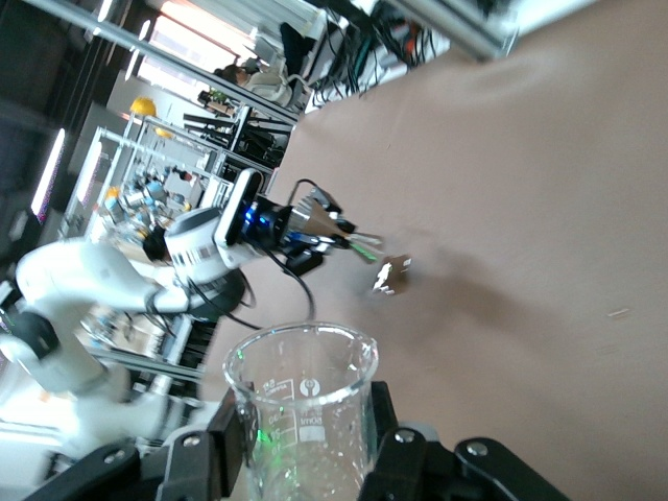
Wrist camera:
Question: How much farther from the camera is point (294,259) than point (527,363)? A rough figure will do.
Answer: Estimated 12 cm.

Question: How far from the camera would you say point (472,166) is? A rough figure will do.
Answer: I'd estimate 56 cm.

Question: Find the distance between point (328,102) and the camera. A rough figure will do.
Answer: Maybe 134 cm.

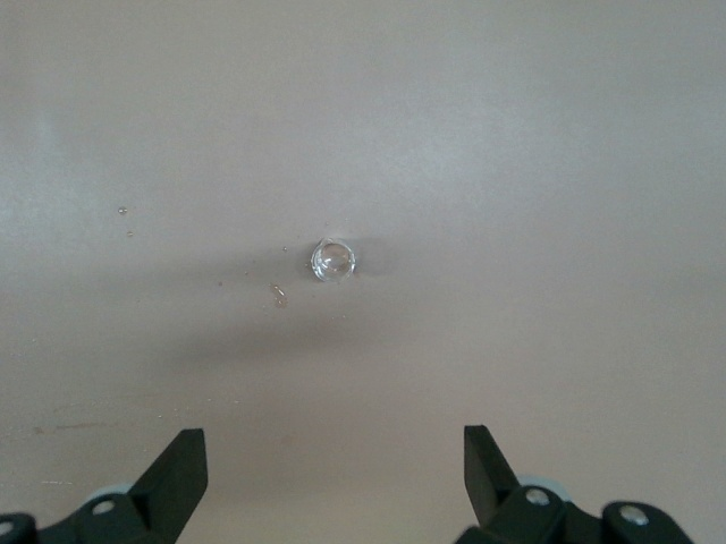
Question: How far from the camera would you say point (129,355) is? A rough figure will do.
Answer: I'd estimate 59 cm.

Question: Find the distance between point (245,445) and the camera. A rough figure will do.
Answer: Maybe 62 cm.

